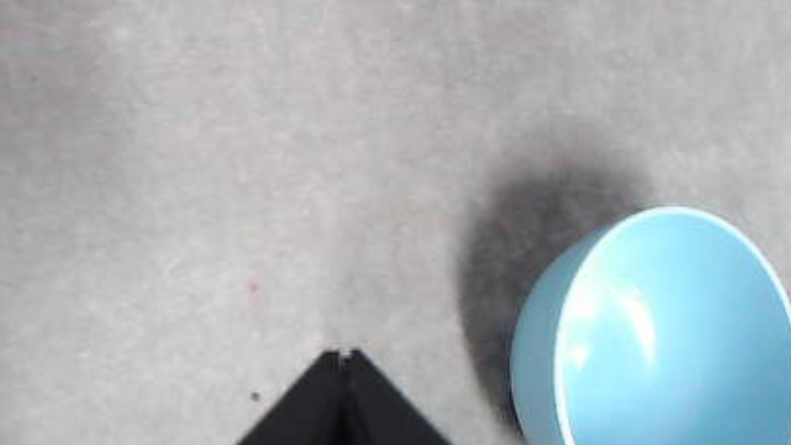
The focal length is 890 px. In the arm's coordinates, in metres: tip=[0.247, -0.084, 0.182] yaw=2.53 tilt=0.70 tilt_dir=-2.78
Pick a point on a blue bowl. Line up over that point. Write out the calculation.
Blue bowl: pixel (656, 351)
Where the gripper would land: (105, 398)
Gap right in the image ≈ 0.227 m
Gap up in the image ≈ 0.016 m
Image right, in the arm's axes = (cos(yaw), sin(yaw)) = (cos(2.53), sin(2.53)) = (-0.819, 0.574)
Image up, in the arm's axes = (-sin(yaw), cos(yaw)) = (-0.574, -0.819)
Move = gap right × image right + gap up × image up = 0.227 × (-0.819, 0.574) + 0.016 × (-0.574, -0.819) = (-0.195, 0.117) m
New position = tip + move = (0.247, -0.084) + (-0.195, 0.117) = (0.052, 0.033) m
Length of the move = √((-0.195)² + 0.117²) = 0.227 m
Lined up to begin with (within 0.02 m)? 0.227 ≥ 0.02, so no
